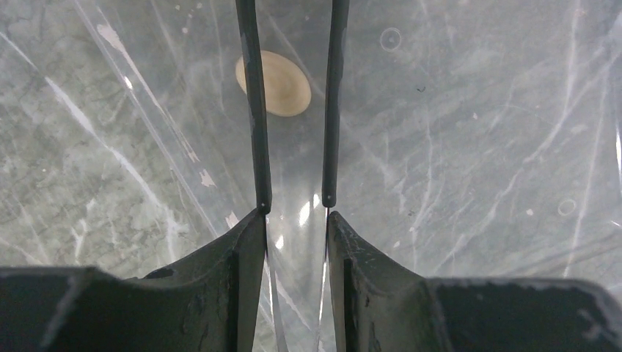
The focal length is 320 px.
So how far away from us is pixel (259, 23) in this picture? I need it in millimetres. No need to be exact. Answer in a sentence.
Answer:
I'd estimate 151 mm.
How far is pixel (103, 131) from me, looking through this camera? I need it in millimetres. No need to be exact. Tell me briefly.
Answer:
Estimated at 164 mm.
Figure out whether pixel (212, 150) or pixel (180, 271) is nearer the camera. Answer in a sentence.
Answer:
That's pixel (180, 271).
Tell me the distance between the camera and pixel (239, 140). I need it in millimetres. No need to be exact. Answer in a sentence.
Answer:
Pixel (239, 140) sits about 170 mm away.
